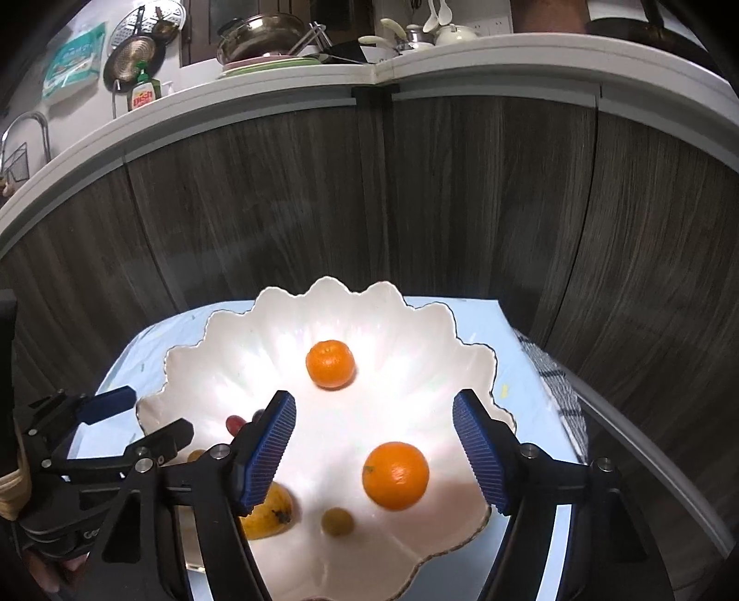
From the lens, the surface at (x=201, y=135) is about 29.9 cm away.
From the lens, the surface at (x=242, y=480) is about 6.4 cm away.
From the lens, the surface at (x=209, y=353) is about 24.5 cm away.
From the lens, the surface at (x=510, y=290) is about 35.3 cm away.
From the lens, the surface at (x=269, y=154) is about 37.5 cm away.
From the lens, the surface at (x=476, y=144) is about 29.6 cm away.
